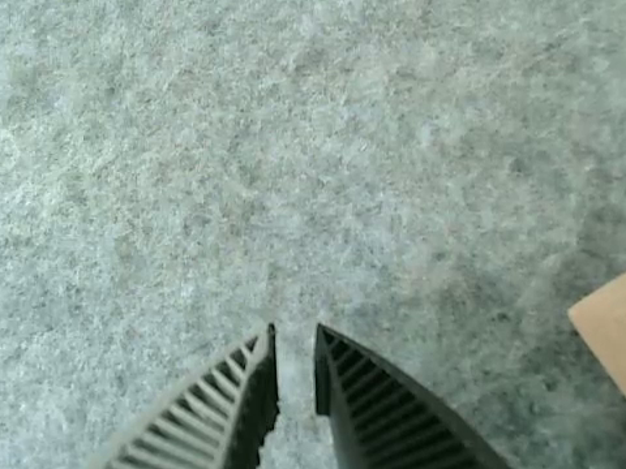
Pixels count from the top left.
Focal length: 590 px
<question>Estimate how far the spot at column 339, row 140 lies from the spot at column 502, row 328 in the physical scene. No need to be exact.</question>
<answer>7 cm</answer>
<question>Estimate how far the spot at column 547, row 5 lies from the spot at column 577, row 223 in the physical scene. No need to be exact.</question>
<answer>6 cm</answer>
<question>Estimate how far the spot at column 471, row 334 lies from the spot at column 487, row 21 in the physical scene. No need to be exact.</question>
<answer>9 cm</answer>
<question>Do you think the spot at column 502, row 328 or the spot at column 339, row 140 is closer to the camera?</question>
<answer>the spot at column 502, row 328</answer>
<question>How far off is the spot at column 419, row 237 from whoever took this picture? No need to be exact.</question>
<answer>16 cm</answer>
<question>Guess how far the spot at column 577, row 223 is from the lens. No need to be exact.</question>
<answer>15 cm</answer>
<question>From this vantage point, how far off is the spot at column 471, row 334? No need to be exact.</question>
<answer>15 cm</answer>
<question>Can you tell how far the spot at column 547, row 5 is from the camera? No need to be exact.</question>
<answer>16 cm</answer>
